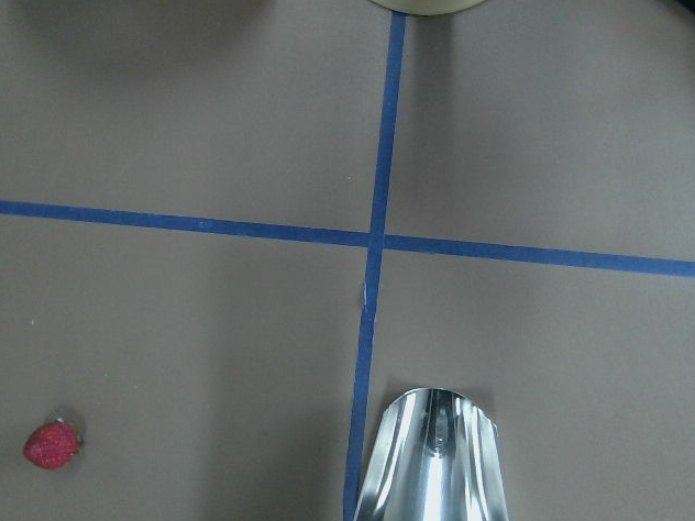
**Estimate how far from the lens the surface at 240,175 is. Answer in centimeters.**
35.3

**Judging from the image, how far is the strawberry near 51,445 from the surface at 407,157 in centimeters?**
30.4

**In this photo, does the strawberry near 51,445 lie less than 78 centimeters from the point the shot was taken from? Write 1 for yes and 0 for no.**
1

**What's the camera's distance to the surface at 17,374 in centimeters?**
36.5

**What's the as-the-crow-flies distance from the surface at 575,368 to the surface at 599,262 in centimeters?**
7.1

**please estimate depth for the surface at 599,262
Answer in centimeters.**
32.7

